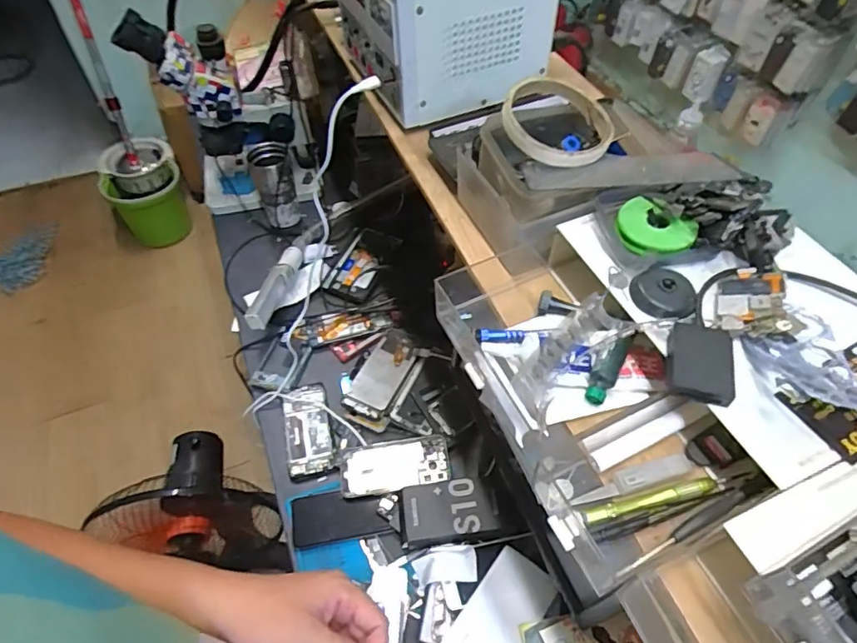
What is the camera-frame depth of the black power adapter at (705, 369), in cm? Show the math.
Edge pixels: (698, 323), (699, 401)
Actual size across the view ≈ 4.8 cm
Size in the image = √((699 - 698)² + (401 - 323)²) = 78 px
Focal length ≈ 530 px
Distance = focal length × actual size / size in the image = 530 × 4.8 / 78 = 32.6 cm
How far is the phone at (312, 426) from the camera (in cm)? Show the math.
Edge pixels: (298, 388), (315, 476)
Actual size across the view ≈ 14.2 cm
Size in the image = √((315 - 298)² + (476 - 388)²) = 90 px
Distance = focal length × actual size / size in the image = 530 × 14.2 / 90 = 83.6 cm
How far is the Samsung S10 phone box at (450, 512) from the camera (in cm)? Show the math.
Edge pixels: (402, 522), (497, 505)
Actual size across the view ≈ 13.3 cm
Size in the image = √((497 - 402)² + (522 - 505)²) = 97 px
Distance = focal length × actual size / size in the image = 530 × 13.3 / 97 = 72.7 cm
